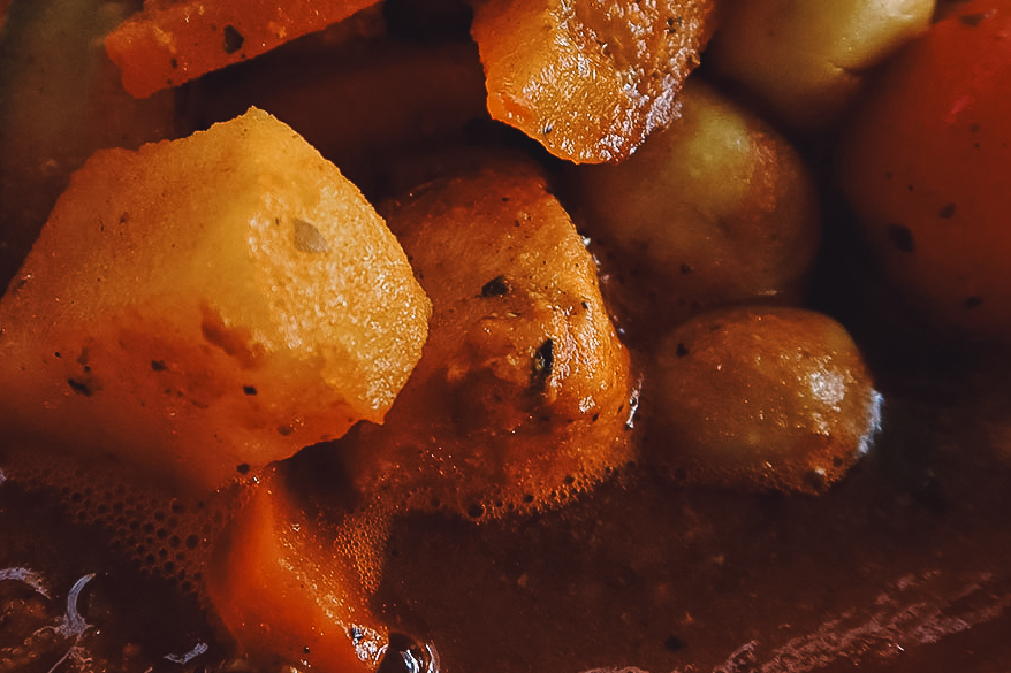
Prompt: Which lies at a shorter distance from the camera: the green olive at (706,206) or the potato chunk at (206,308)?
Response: Depth-wise, of the green olive at (706,206) and the potato chunk at (206,308), the nearer is the potato chunk.

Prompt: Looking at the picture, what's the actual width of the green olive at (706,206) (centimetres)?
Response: To grasp the green olive at (706,206), the gripper must open about 2.1 cm.

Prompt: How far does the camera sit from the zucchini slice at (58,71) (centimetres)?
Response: The zucchini slice at (58,71) is at a depth of 18.2 cm.

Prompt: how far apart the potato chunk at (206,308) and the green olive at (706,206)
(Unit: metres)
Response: The estimated distance from the green olive at (706,206) to the potato chunk at (206,308) is 0.052 m.

